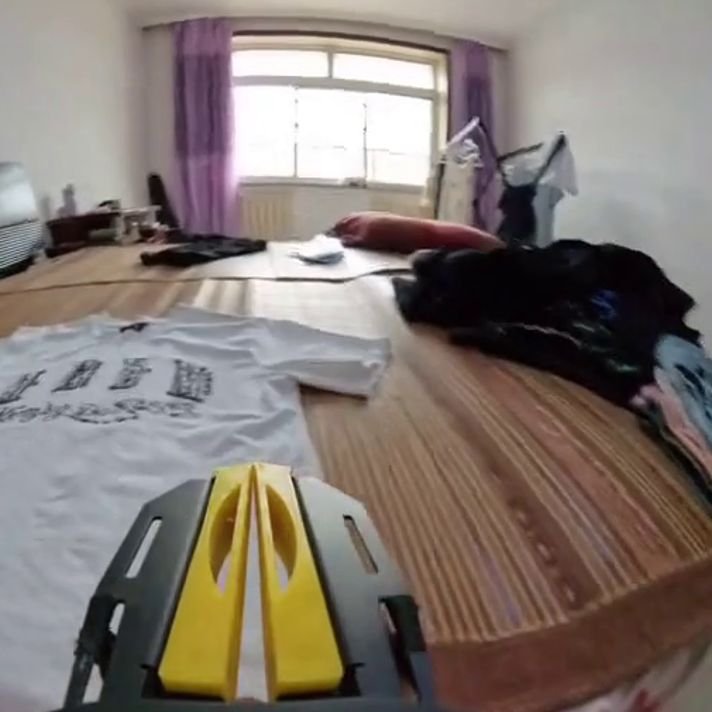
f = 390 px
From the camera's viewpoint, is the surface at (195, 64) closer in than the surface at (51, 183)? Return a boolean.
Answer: false
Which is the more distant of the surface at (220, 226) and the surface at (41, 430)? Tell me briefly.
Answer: My answer is the surface at (220, 226).
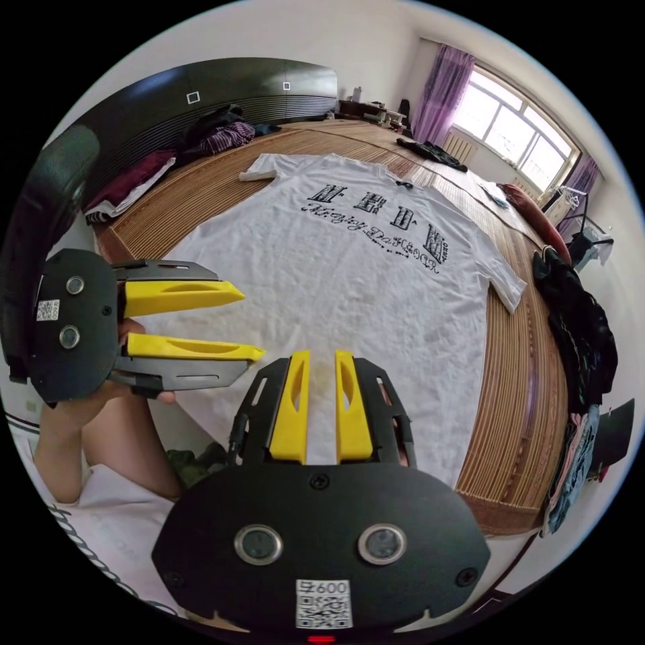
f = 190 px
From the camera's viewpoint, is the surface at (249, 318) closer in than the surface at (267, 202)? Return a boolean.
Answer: true
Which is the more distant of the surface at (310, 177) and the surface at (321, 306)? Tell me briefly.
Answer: My answer is the surface at (310, 177).
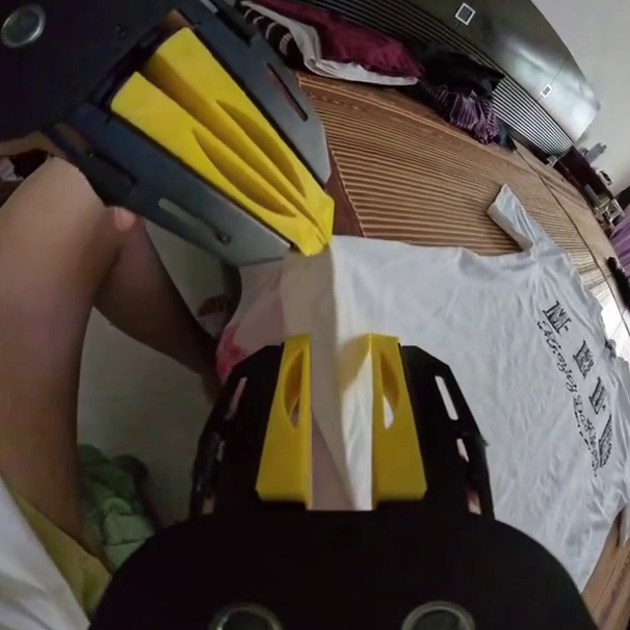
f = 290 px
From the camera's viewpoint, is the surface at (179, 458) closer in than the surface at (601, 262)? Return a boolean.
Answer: true
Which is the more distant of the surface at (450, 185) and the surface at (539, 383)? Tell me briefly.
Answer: My answer is the surface at (450, 185).
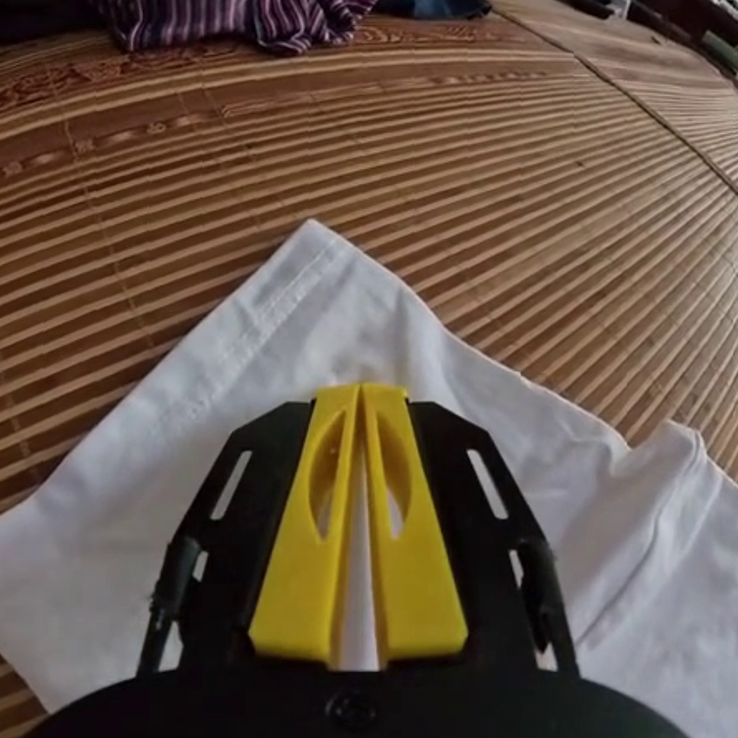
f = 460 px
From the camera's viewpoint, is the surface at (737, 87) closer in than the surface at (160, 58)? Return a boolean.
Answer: false
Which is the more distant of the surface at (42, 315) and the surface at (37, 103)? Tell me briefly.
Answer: My answer is the surface at (37, 103).
